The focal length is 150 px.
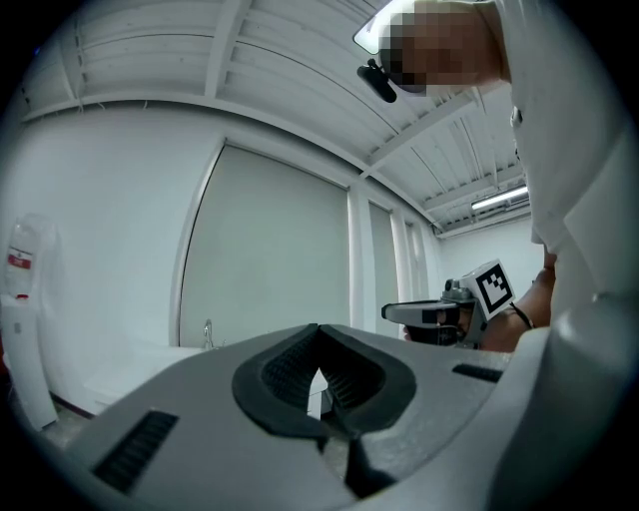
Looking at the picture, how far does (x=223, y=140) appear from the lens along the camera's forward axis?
1.094 m

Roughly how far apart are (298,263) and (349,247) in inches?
28.19

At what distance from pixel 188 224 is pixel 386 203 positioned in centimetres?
261.2

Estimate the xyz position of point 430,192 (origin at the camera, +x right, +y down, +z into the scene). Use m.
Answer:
(2.223, -1.244, 2.463)

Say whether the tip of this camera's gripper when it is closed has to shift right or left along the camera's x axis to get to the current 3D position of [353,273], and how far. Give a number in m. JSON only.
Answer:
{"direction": "right", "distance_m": 0.383}

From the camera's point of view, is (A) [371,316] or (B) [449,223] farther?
(B) [449,223]

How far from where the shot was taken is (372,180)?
2118mm

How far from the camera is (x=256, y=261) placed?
115.5 cm

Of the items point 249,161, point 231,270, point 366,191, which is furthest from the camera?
point 366,191

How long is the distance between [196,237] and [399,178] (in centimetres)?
286.4

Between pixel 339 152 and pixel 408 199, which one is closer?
pixel 339 152

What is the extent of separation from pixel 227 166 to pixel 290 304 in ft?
4.602

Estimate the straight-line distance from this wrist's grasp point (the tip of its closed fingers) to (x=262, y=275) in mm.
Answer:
1151

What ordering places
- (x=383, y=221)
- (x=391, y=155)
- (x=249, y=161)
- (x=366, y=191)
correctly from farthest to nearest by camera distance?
(x=383, y=221)
(x=366, y=191)
(x=391, y=155)
(x=249, y=161)

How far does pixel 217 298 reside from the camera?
0.933 metres

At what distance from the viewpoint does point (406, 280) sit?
2079 millimetres

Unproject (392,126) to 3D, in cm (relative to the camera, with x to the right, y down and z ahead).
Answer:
(86.2, -150.1, 133.2)

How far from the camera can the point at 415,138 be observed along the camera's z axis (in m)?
1.249

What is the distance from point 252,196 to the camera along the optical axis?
1.247m

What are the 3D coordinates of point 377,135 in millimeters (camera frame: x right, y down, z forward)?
(718, -1458, 1481)

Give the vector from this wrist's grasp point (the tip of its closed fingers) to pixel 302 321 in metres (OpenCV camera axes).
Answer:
(-0.157, 0.539, 1.138)

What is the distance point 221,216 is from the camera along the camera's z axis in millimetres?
1068

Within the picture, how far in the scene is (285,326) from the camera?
1.160 meters

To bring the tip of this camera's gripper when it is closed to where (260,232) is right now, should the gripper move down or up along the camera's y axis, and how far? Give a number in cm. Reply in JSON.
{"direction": "up", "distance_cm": 24.5}

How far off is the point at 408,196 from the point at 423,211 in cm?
76.9

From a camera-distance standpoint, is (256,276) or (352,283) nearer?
(256,276)

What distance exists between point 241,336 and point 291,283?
0.581 meters
